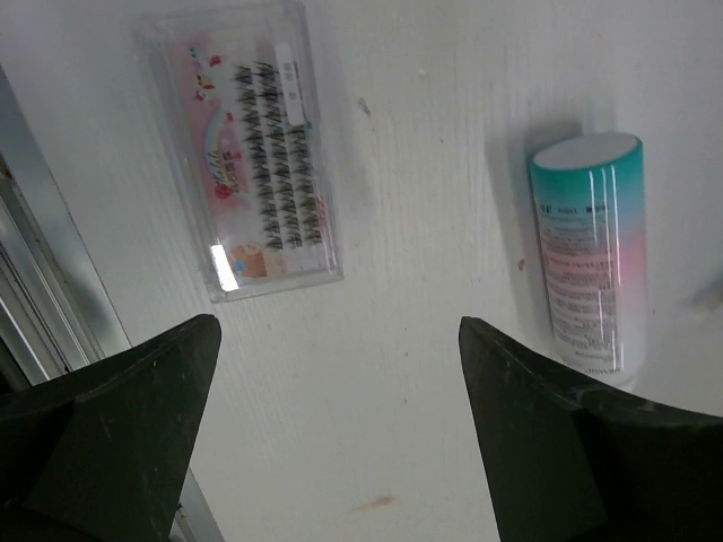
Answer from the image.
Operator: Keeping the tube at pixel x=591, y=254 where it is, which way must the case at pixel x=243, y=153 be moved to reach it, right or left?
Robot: right
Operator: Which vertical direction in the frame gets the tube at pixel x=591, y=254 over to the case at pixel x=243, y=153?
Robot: up
